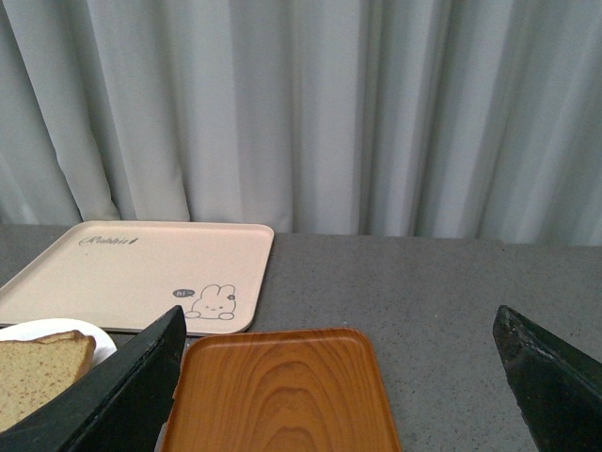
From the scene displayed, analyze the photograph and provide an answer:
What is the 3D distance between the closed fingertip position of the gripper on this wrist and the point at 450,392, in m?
0.366

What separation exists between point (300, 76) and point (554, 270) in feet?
1.633

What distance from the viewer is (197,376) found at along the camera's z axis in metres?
0.418

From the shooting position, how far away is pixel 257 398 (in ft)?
1.290

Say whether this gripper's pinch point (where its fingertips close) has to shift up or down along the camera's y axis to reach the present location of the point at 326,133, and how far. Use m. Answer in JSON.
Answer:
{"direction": "up", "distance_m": 0.178}

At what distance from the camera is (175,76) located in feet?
1.884

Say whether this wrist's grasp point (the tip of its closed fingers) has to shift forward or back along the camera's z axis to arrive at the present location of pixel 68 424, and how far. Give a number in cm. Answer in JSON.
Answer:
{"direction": "back", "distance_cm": 4.0}

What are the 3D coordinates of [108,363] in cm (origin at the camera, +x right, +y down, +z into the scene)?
(-3.9, 2.7, 7.5)

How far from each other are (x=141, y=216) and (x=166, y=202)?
0.059 m

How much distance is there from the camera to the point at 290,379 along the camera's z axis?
413 millimetres

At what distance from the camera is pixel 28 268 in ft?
1.910

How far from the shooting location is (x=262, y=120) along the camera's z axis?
584 millimetres

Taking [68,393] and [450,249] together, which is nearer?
[68,393]

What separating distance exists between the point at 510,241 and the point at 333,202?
333mm

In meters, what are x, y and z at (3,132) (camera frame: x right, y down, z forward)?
(-0.486, -0.160, 0.606)

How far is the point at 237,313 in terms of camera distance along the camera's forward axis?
50.4 cm

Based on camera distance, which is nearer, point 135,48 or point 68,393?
point 68,393

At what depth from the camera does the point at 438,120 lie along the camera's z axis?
61.4cm

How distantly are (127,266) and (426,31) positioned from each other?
1.881ft

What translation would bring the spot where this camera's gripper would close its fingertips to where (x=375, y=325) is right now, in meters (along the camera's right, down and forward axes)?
(0.088, 0.100, 0.385)

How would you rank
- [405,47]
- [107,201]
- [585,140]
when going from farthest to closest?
[107,201] → [585,140] → [405,47]

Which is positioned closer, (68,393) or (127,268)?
(68,393)

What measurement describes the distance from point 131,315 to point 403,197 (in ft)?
1.528

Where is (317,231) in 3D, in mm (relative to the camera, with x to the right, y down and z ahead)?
(30, 1, 703)

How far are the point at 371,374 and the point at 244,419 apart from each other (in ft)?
0.476

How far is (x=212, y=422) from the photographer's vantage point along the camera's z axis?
0.371 m

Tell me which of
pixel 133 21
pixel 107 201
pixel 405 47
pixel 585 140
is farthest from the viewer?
pixel 107 201
